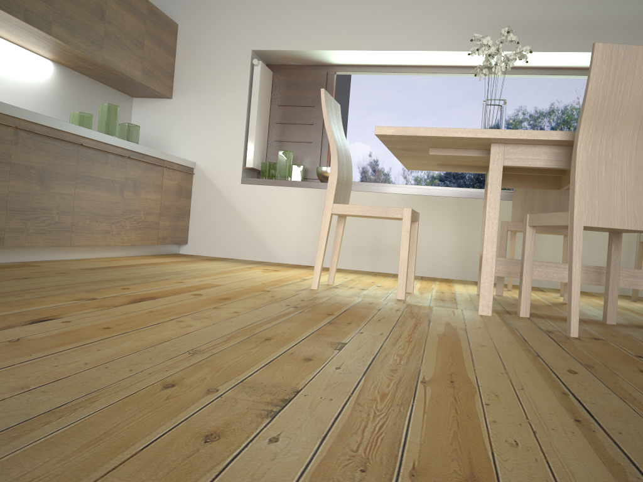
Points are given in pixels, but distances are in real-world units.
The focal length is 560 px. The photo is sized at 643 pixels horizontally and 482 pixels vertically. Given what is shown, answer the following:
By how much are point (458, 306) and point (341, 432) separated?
182cm

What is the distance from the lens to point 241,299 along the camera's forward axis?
2.23 metres

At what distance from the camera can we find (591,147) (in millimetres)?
1979

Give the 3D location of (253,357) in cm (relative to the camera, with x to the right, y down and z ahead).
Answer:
(-15, 30, 126)

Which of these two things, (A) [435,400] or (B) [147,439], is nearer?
(B) [147,439]

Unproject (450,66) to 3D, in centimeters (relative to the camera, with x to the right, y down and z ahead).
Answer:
(111, -135, 477)

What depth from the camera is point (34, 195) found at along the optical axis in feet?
9.81

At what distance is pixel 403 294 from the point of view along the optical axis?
2654mm

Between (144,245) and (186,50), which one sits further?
(186,50)

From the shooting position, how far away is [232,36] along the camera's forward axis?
4.78 meters

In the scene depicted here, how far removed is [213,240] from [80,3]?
205 centimetres

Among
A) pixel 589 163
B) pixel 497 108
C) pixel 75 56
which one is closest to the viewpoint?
pixel 589 163

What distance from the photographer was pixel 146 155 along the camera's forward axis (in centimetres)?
406

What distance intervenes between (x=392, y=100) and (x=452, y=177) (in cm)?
86

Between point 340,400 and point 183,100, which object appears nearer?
point 340,400

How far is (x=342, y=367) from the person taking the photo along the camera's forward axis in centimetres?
123

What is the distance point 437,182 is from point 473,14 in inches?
53.8

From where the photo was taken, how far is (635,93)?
193cm

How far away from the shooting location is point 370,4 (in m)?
4.53

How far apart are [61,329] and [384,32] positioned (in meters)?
3.78

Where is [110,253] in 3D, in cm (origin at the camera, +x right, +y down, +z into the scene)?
(-145, 20, 383)

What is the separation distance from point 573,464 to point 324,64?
458 cm

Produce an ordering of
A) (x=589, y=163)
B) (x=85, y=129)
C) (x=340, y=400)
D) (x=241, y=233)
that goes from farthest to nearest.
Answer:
(x=241, y=233), (x=85, y=129), (x=589, y=163), (x=340, y=400)
